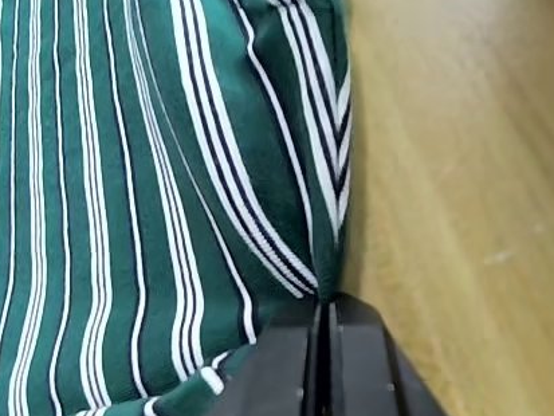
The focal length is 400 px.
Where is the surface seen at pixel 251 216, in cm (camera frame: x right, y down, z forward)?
(-0.6, 0.2, 10.5)

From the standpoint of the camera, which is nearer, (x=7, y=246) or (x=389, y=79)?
(x=389, y=79)

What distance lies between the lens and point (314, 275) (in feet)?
0.312

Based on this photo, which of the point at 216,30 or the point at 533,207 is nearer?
the point at 533,207

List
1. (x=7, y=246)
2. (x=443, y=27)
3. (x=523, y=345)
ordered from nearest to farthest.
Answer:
(x=523, y=345), (x=443, y=27), (x=7, y=246)

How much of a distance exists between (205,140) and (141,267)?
1.72 inches

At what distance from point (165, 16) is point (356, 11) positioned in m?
0.062

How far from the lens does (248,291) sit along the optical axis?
102mm

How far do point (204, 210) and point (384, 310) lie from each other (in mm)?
56

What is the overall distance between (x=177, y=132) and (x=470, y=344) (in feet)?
0.321

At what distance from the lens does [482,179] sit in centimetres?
9.0

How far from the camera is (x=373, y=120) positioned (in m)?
0.109

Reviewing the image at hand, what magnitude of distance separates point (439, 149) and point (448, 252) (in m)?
0.026

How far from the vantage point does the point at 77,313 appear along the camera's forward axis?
13.6 centimetres

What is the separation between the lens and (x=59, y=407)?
0.122m

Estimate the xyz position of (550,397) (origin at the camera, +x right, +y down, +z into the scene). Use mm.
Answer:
(54, 37, 71)

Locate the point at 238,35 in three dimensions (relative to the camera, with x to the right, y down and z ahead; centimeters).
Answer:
(-1.0, -4.7, 12.1)

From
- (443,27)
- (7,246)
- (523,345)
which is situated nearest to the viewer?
(523,345)

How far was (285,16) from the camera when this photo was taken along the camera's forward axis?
0.112 meters

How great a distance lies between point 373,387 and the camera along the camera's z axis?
0.061m

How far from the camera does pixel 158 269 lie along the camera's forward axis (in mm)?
122

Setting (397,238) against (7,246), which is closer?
(397,238)

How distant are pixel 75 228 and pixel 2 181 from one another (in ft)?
0.237
